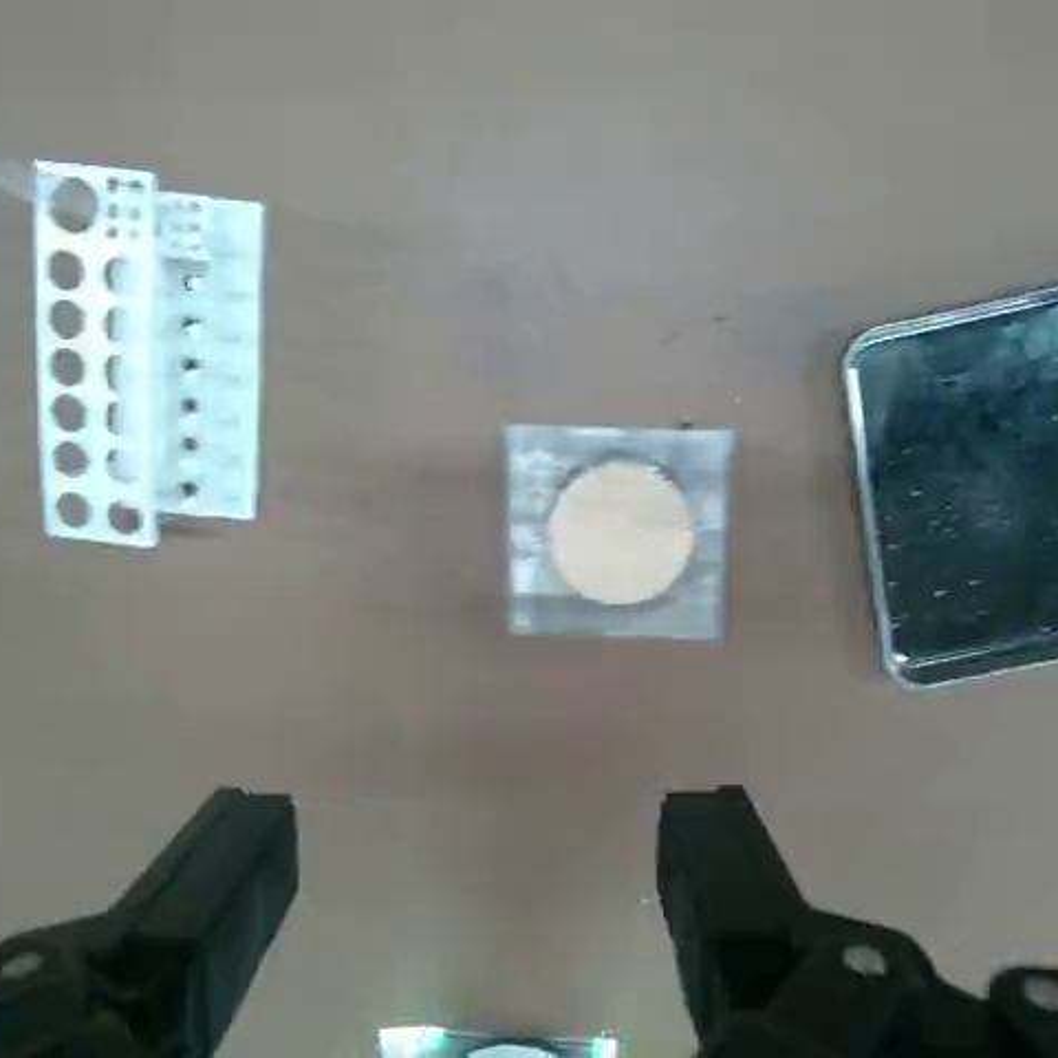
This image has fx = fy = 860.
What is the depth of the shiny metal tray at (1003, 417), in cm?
62.5
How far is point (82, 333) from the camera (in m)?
0.504
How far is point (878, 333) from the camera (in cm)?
57.7
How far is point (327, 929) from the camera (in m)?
0.708
